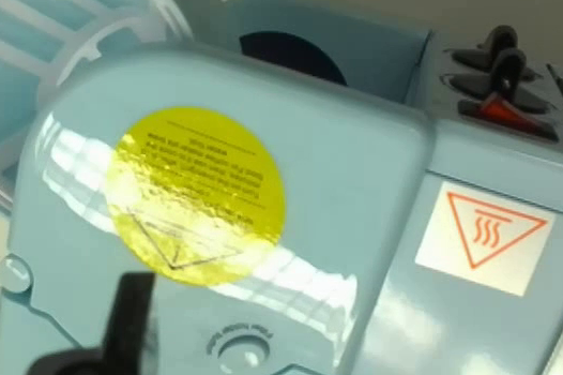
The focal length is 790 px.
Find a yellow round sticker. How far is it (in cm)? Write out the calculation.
Position in the image: (193, 178)
Endpoints: (129, 129), (261, 262)
Apparent span = sqrt((261 - 129)**2 + (262 - 129)**2) = 187 px
Real span ~ 6.5 cm
Distance = focal length * real span / apparent span = 790 * 6.5 / 187 = 27.5 cm
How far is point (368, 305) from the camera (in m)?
0.269
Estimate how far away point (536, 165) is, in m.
0.242
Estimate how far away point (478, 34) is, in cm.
42.7
